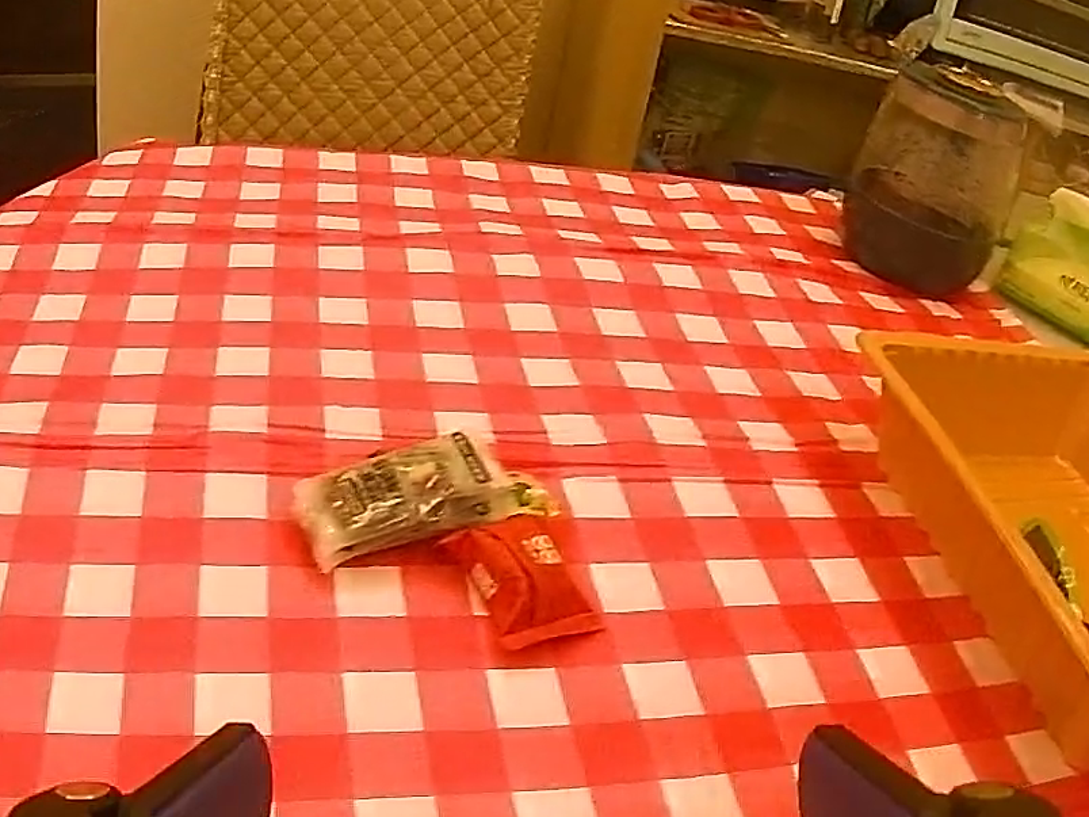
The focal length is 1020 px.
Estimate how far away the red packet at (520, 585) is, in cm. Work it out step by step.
Real size ≈ 5.2 cm
Edges: (488, 523), (548, 638)
Size in pixels = √((548 - 488)² + (638 - 523)²) = 130 px
Depth = focal length · real size / size in pixels = 1020 · 5.2 / 130 = 40.8 cm
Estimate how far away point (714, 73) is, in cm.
150.2
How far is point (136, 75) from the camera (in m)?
1.374
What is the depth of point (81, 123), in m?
2.516
